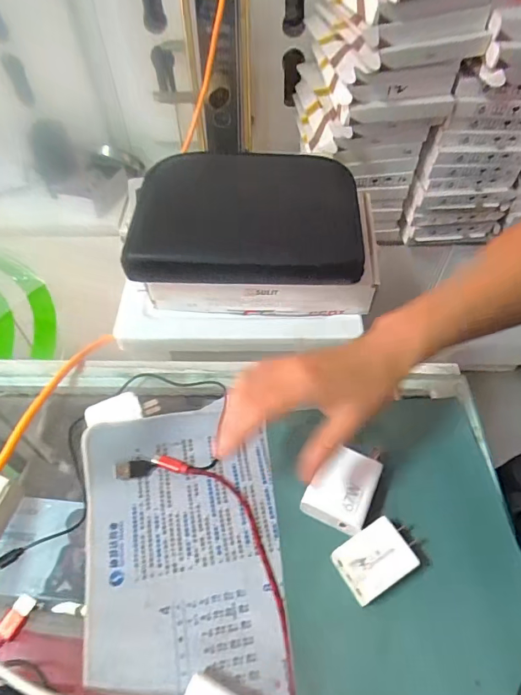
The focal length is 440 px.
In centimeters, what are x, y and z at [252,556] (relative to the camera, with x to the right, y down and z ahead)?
(-0.6, 16.3, 34.5)

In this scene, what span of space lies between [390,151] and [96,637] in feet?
2.792

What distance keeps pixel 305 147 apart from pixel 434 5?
0.320 m

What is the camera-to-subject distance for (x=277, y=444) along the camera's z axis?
0.373 m

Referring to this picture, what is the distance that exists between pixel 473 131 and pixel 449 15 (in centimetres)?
19.9

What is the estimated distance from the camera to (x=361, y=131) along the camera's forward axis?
30.97 inches

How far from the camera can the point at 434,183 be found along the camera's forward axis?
87.7 centimetres

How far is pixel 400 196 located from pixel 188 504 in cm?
80.1

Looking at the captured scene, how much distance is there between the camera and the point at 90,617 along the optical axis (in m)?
0.322

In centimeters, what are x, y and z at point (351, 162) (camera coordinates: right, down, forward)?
(17.4, -35.2, 84.3)

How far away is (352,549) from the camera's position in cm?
32.2

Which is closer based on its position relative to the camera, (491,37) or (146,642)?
(146,642)

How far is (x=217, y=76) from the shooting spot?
31.30 inches

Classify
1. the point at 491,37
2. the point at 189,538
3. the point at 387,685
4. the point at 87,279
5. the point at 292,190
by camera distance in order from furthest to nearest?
the point at 87,279, the point at 491,37, the point at 292,190, the point at 189,538, the point at 387,685

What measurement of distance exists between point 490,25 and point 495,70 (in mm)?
62

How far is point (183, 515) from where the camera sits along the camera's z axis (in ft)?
1.191

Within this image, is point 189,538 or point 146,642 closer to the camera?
point 146,642

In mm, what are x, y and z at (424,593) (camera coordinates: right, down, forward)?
(122, 184, 330)

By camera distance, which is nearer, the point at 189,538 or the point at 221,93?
the point at 189,538

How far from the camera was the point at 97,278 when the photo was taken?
1127 mm

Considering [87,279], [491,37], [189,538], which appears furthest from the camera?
[87,279]

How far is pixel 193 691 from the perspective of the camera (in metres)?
0.277

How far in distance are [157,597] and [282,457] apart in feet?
0.461
